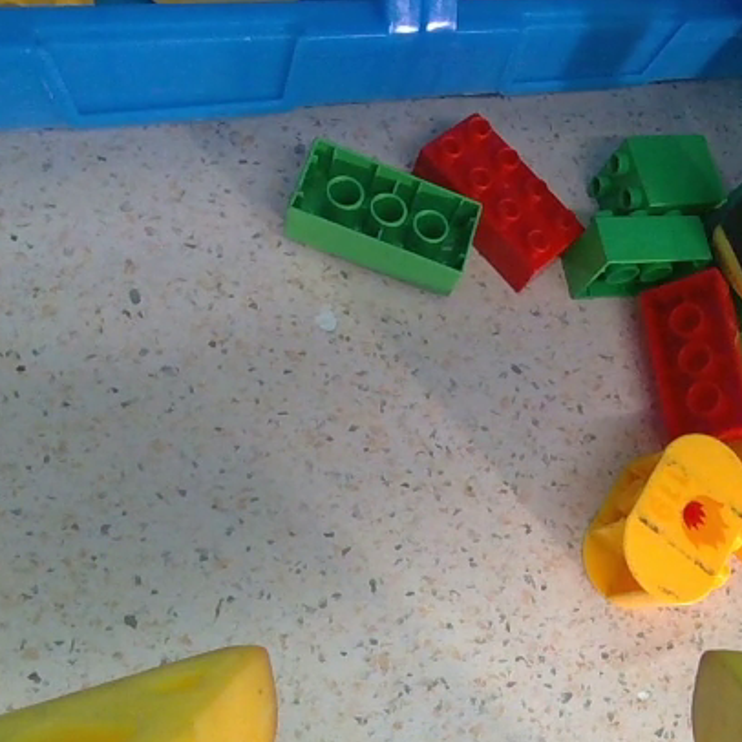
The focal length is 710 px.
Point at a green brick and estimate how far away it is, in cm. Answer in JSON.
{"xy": [357, 209], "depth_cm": 24.8}
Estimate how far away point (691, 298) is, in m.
0.280
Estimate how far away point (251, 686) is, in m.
0.085
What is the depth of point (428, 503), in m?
0.248
